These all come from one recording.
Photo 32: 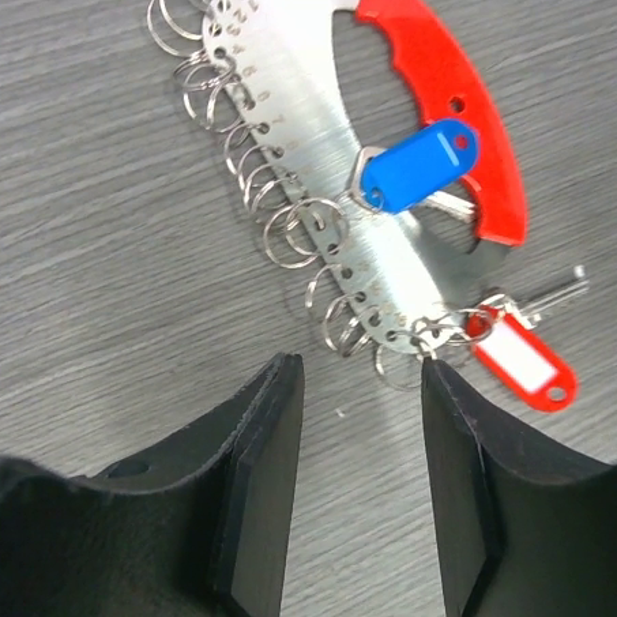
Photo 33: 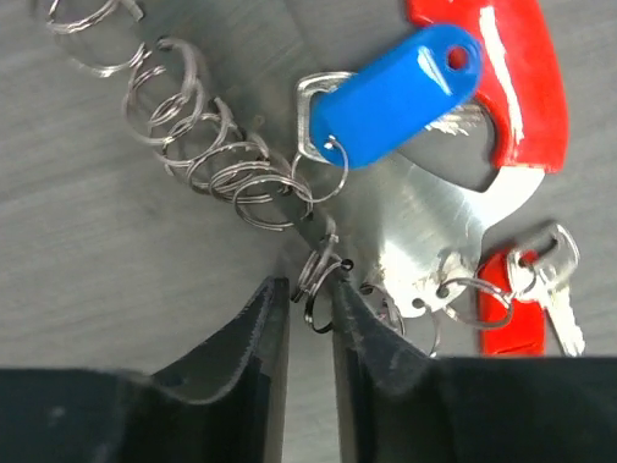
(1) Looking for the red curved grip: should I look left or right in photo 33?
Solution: right
